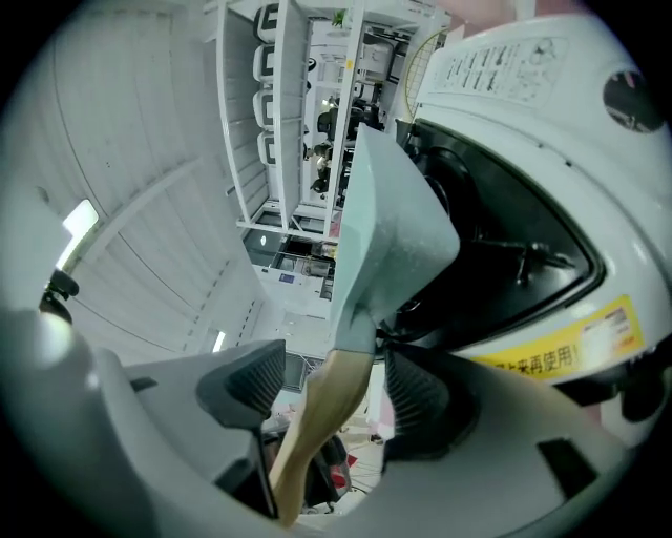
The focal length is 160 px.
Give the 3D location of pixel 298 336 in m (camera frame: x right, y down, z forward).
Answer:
(-0.961, 1.849, 4.008)

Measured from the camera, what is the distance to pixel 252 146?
1175 millimetres

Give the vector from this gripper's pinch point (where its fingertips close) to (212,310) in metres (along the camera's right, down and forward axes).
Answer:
(-2.064, 0.674, 2.161)

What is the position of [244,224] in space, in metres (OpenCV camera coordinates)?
(-0.972, -0.467, 1.545)

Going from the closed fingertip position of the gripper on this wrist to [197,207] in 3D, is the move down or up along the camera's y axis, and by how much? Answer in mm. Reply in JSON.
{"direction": "up", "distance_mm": 892}

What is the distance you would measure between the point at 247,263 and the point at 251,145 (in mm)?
2667

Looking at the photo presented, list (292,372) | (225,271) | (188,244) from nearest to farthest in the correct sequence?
(188,244)
(225,271)
(292,372)

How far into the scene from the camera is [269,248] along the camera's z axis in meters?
5.465

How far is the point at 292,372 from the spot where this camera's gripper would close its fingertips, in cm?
488.2

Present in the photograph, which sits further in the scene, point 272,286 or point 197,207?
point 272,286

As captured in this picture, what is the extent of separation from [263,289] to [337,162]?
13.444 feet

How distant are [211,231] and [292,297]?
9.692 ft

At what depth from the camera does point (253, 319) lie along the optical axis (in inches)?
161.14

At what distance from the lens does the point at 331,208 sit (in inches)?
49.67

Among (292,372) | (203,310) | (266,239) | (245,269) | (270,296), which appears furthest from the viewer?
(266,239)

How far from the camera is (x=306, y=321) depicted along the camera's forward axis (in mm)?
4222

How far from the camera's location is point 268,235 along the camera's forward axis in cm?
572.0

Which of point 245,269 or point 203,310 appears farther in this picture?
point 245,269

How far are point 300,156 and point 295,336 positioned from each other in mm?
4029

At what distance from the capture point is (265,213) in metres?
6.235

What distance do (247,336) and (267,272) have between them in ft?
6.866

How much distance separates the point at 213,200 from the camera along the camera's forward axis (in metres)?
1.928

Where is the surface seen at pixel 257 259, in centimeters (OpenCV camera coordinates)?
(-273.9, -31.1, 534.3)

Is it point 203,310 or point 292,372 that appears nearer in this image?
point 203,310

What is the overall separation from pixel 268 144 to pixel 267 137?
0.199ft

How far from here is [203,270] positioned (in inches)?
83.61
